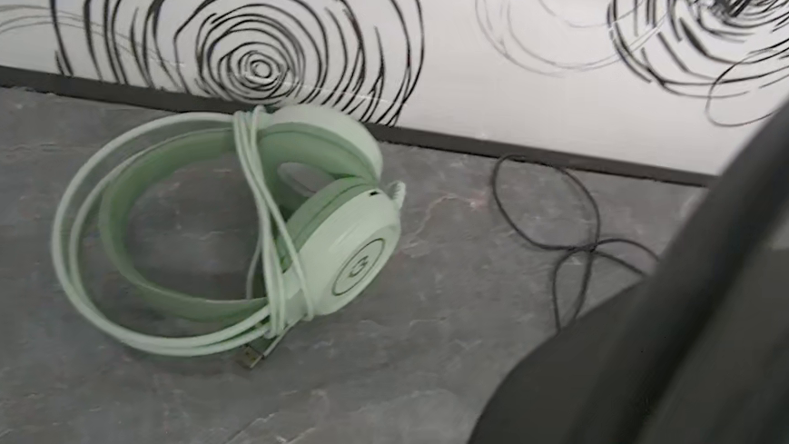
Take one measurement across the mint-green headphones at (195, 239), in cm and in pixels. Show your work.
Actual size ~ 22.9 cm
Endpoints: (52, 250), (400, 225)
Size in pixels = sqrt((400 - 52)**2 + (250 - 225)**2) = 349 px
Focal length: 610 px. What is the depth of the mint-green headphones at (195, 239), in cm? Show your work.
Depth = focal length * actual size / size in pixels = 610 * 22.9 / 349 = 40.0 cm
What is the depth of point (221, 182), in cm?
50.7
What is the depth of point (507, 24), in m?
0.595
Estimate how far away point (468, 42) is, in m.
0.603
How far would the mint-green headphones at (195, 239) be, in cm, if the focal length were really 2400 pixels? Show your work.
Depth = focal length * actual size / size in pixels = 2400 * 22.9 / 349 = 157.5 cm
